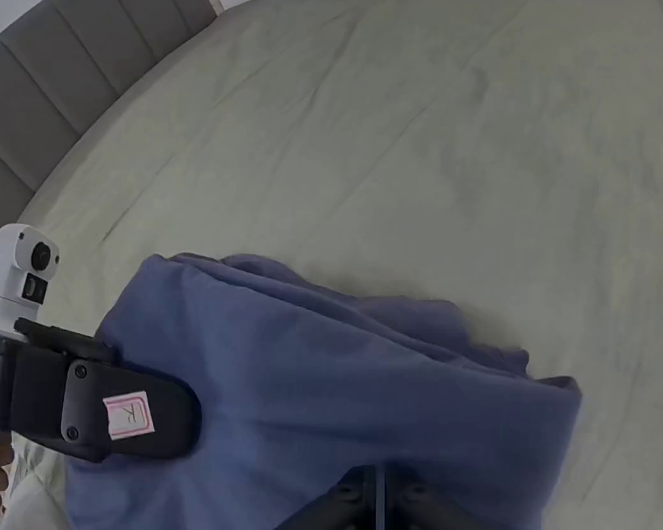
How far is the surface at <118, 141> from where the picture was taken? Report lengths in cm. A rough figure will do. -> 51
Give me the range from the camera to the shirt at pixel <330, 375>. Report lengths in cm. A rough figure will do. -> 13
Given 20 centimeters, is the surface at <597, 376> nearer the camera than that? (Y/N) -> Y
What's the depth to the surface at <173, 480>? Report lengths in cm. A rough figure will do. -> 14
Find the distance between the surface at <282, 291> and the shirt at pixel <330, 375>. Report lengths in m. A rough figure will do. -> 0.05
